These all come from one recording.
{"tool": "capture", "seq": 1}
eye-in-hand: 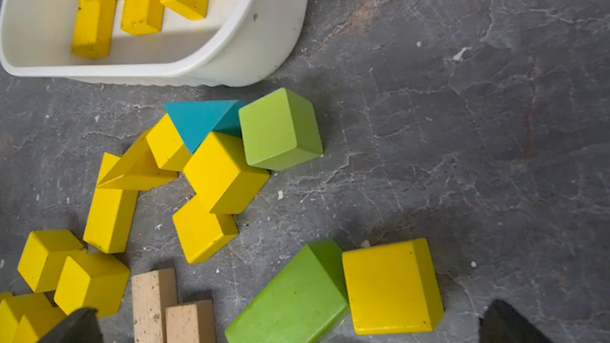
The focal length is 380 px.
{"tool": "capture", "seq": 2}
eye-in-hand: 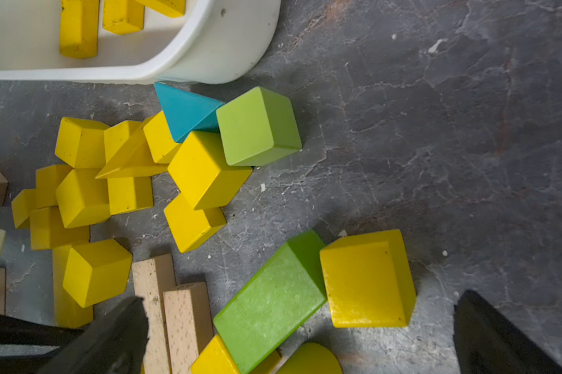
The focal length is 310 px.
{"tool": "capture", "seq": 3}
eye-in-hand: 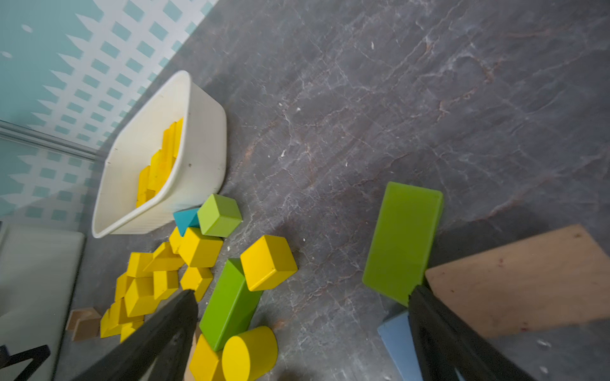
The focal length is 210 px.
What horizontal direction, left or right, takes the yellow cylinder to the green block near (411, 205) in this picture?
right

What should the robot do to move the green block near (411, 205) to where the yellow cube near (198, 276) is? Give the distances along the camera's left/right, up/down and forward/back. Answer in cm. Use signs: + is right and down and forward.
-16.9, +8.1, +11.0

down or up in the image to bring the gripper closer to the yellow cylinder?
down

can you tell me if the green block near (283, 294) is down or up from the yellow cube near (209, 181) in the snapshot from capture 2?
down

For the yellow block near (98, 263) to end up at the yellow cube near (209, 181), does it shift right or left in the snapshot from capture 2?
right

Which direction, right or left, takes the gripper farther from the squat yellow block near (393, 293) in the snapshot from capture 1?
left

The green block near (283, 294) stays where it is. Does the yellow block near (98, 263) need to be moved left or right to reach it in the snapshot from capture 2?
right

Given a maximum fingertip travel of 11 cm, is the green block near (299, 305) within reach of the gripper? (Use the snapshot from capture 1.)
yep

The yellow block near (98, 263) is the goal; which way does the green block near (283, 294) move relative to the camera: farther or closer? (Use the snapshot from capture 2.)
farther

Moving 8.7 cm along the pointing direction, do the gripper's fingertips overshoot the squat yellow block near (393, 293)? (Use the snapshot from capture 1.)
yep

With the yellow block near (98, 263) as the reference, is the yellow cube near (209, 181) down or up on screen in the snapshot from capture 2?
up

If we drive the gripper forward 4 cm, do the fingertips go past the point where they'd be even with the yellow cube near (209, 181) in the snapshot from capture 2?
nope

